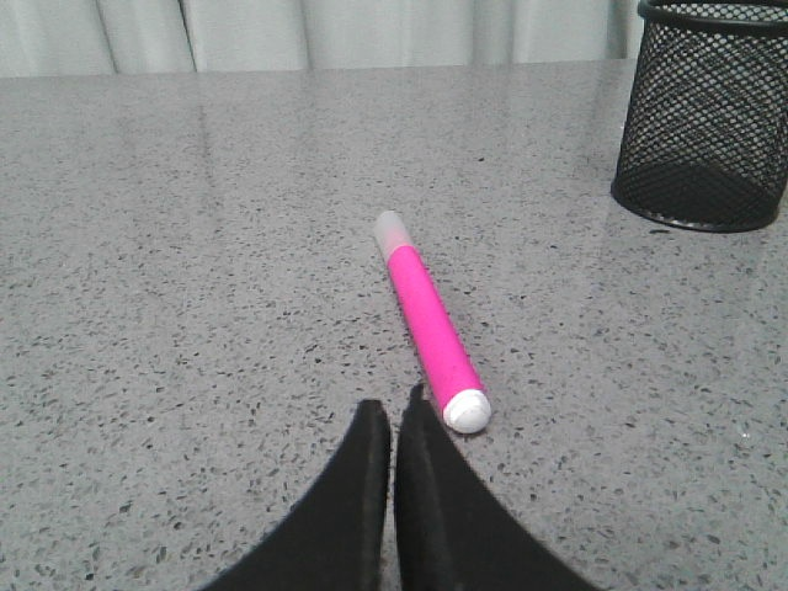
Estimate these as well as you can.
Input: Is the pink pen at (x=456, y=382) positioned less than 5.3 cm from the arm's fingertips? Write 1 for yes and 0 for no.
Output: 0
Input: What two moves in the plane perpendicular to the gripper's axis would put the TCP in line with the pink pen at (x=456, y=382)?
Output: 2.0 cm right; 2.6 cm down
